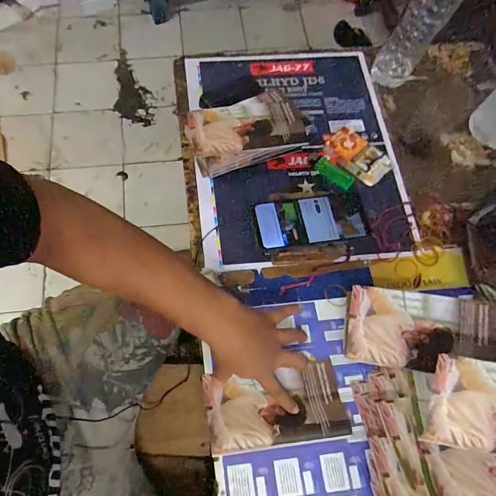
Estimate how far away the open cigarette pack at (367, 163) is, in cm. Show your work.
Opposite edges: (355, 179), (384, 151)
Real span across the view ≈ 6.5 cm
Apparent span = √((384 - 355)² + (179 - 151)²) = 40 px
Focal length ≈ 340 px
Distance = focal length × real span / apparent span = 340 × 6.5 / 40 = 55.2 cm
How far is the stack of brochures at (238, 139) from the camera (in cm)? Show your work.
Opposite edges: (192, 153), (301, 118)
Real span across the view ≈ 18.6 cm
Apparent span = √((301 - 192)² + (153 - 118)²) = 114 px
Distance = focal length × real span / apparent span = 340 × 18.6 / 114 = 55.5 cm
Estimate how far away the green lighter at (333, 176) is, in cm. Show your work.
Opposite edges: (315, 162), (352, 186)
Real span across the view ≈ 7.2 cm
Apparent span = √((352 - 315)² + (186 - 162)²) = 44 px
Distance = focal length × real span / apparent span = 340 × 7.2 / 44 = 55.6 cm
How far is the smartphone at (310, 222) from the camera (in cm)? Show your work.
Opposite edges: (256, 227), (361, 214)
Real span across the view ≈ 14.9 cm
Apparent span = √((361 - 256)² + (227 - 214)²) = 106 px
Distance = focal length × real span / apparent span = 340 × 14.9 / 106 = 47.8 cm
